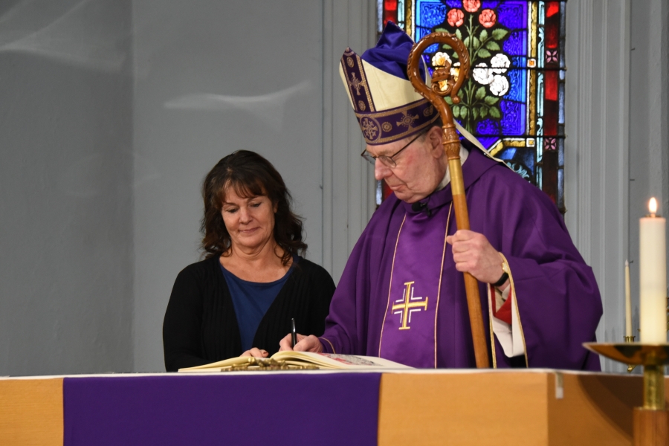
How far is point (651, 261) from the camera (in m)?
4.474
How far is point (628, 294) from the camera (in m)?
5.418
